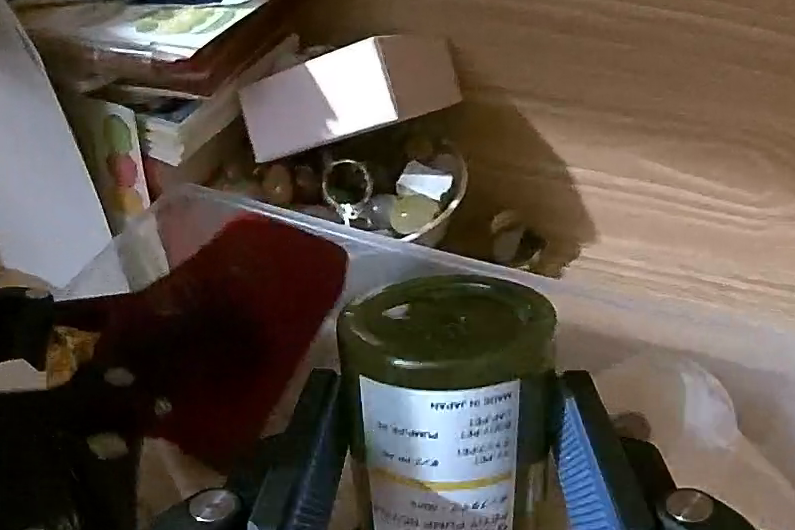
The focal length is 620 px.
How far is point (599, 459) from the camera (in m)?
0.085
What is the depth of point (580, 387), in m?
0.106
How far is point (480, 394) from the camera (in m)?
0.096
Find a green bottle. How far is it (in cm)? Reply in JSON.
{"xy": [445, 360], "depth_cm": 9.6}
